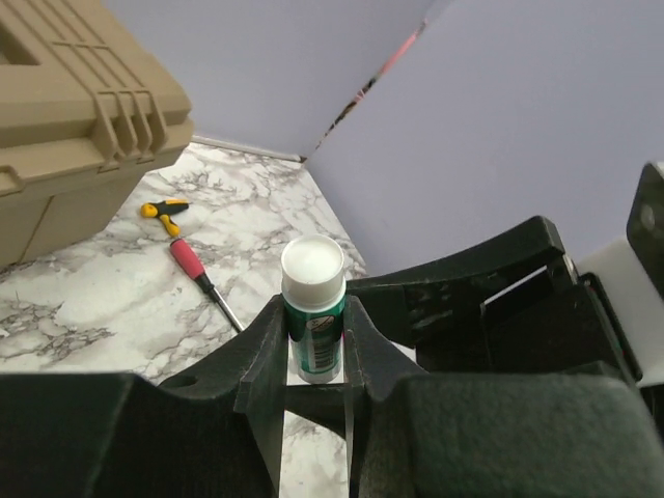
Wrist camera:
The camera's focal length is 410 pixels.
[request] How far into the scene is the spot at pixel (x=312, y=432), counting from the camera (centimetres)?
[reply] 52.5 centimeters.
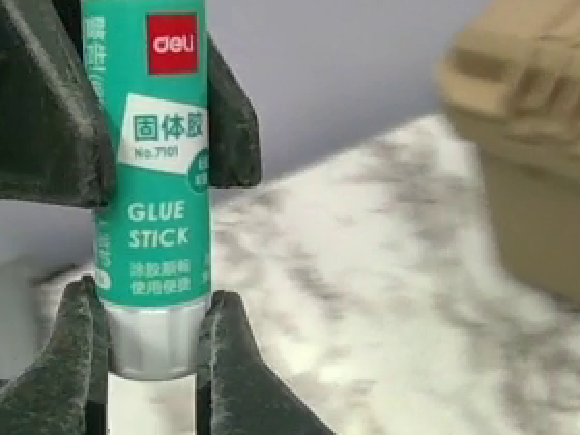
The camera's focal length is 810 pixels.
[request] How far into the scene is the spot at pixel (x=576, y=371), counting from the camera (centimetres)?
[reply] 55.8 centimeters.
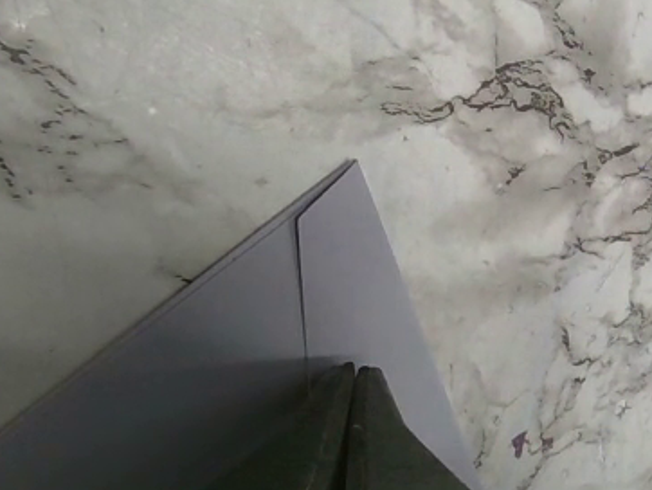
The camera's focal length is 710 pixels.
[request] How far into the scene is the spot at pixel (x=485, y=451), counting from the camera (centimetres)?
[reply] 19.7 centimeters.
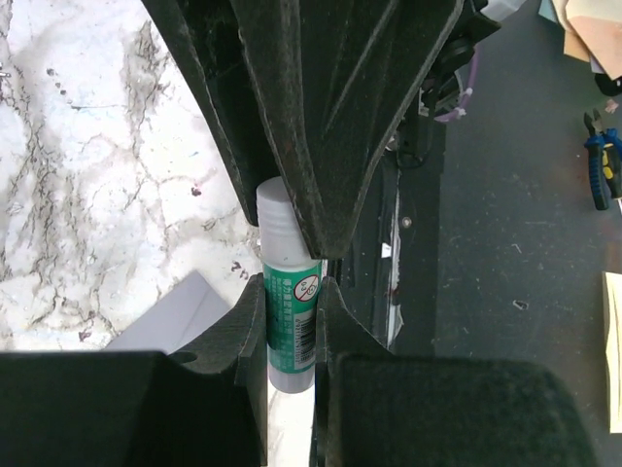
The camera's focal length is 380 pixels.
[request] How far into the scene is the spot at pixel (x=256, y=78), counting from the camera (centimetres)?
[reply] 7.9 centimeters.
